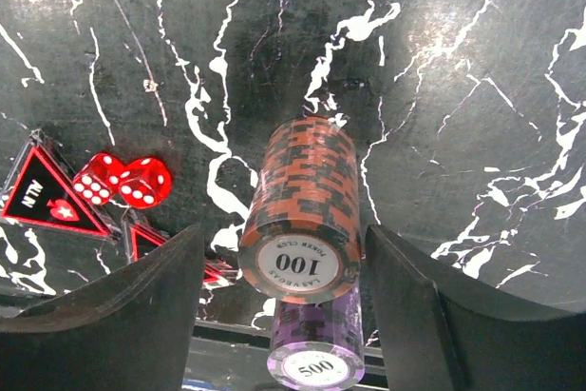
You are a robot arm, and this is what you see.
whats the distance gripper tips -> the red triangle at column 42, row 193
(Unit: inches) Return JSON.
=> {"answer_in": 5.2}
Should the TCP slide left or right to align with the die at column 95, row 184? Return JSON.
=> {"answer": "left"}
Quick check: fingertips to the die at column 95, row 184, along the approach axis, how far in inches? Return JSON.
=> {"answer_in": 1.4}
